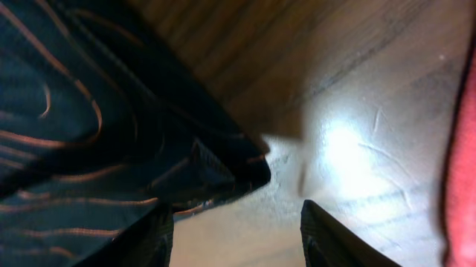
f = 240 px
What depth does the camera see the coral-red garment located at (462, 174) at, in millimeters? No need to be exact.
approx. 83 millimeters
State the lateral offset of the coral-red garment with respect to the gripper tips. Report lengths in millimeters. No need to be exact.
79 millimeters to the right
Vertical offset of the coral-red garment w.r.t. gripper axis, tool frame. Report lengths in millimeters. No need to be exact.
23 millimeters up
